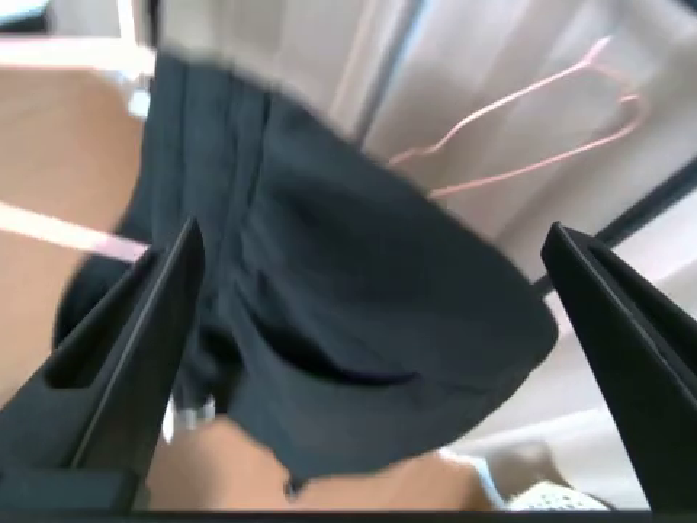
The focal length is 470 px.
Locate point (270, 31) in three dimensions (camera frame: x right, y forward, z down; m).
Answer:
(-0.150, 0.882, -0.439)

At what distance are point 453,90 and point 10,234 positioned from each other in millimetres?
1293

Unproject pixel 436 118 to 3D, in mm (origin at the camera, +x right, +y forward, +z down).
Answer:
(140, 753, -230)

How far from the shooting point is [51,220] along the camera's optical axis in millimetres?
1361

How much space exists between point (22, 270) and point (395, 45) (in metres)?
1.181

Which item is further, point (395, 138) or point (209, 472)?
point (209, 472)

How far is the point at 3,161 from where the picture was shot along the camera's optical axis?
1.412m

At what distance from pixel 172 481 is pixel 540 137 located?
109.4 centimetres

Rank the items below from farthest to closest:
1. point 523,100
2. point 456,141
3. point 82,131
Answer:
point 82,131 > point 456,141 > point 523,100

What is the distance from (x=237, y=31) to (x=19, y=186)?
92.5 centimetres

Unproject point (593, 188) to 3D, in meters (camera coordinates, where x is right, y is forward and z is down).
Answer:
(0.317, 0.608, -0.095)

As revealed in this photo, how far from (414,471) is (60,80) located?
1787mm

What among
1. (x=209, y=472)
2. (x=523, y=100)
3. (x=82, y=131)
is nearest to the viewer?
(x=523, y=100)

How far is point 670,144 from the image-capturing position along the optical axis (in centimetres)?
50.5

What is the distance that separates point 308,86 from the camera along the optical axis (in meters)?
0.909

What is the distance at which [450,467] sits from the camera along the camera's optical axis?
1325 millimetres

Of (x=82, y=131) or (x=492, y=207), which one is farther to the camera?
(x=82, y=131)

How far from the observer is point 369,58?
0.756 meters

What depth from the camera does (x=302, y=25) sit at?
0.815 m

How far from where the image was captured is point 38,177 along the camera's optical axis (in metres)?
1.419

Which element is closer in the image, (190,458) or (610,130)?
(610,130)

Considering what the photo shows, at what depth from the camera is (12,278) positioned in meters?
1.240

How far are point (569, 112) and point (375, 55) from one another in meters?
0.319
